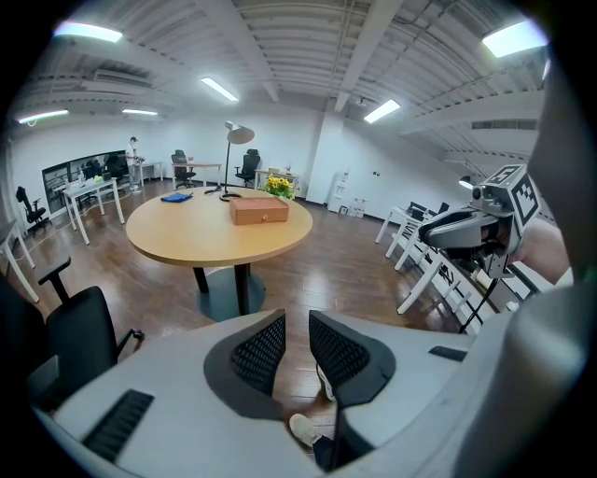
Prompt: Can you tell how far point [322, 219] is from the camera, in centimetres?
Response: Around 303.8 centimetres.

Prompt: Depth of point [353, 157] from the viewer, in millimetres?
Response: Around 3417 millimetres.

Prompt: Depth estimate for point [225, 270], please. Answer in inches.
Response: Around 46.8 inches.

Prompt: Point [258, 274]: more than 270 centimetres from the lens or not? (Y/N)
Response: N.

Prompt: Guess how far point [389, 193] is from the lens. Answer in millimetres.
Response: Around 3754 millimetres.

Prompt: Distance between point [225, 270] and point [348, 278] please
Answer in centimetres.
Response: Around 126.3 centimetres.

